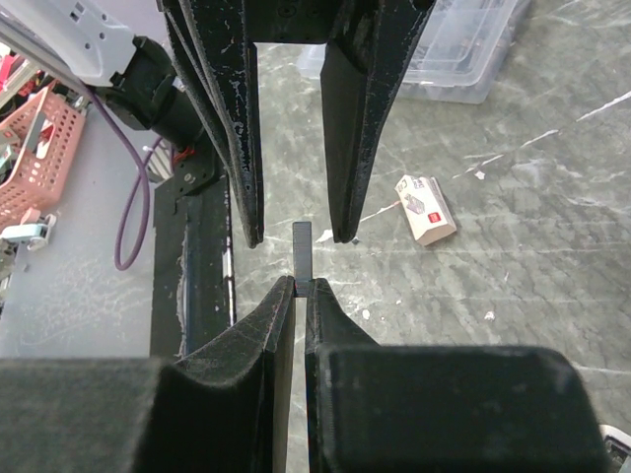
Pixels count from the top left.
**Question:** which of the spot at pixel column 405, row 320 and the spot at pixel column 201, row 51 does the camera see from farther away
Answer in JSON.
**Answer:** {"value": "spot at pixel column 405, row 320"}

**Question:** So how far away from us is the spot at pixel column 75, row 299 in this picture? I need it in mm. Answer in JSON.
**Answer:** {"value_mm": 596}

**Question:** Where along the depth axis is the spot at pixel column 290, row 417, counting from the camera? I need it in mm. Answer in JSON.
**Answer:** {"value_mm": 48}

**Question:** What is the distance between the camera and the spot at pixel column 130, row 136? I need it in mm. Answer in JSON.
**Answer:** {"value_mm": 693}

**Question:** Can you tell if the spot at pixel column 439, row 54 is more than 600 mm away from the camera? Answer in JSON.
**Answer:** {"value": false}

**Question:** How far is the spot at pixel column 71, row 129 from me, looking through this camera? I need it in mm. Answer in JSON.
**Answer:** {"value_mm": 789}

